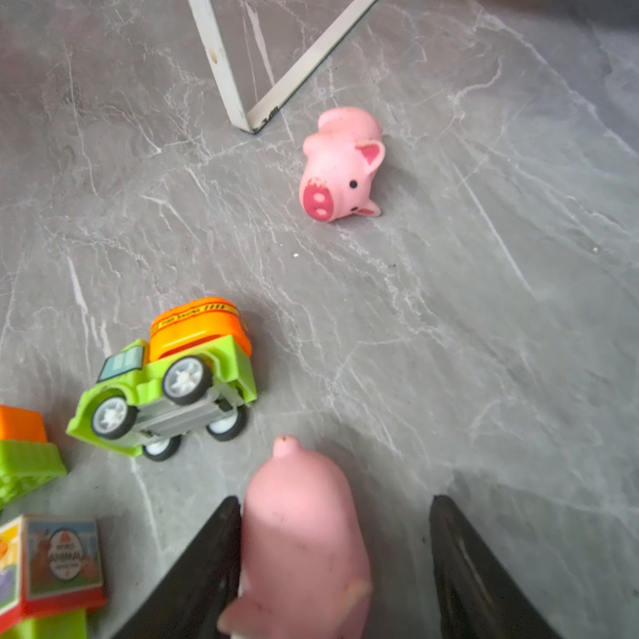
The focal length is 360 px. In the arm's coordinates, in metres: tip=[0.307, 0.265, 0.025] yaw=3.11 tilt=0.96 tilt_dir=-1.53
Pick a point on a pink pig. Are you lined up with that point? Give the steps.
Pink pig: pixel (302, 532)
Spot straight below the gripper: (339, 516)
Gap right in the picture ~ -0.007 m
Gap up in the picture ~ -0.003 m
Picture right, in the arm's axes = (cos(yaw), sin(yaw)) = (cos(3.11), sin(3.11)) = (-1.000, 0.032)
Picture up, in the arm's axes = (-sin(yaw), cos(yaw)) = (-0.032, -1.000)
Move = gap right * picture right + gap up * picture up = -0.007 * (-1.000, 0.032) + (-0.003) * (-0.032, -1.000) = (0.007, 0.003) m
Target = tip + move = (0.307, 0.265) + (0.007, 0.003) = (0.314, 0.268) m
Length of the move = sqrt(0.007**2 + 0.003**2) = 0.008 m
Lined up (within 0.02 m)? 0.008 < 0.02, so yes
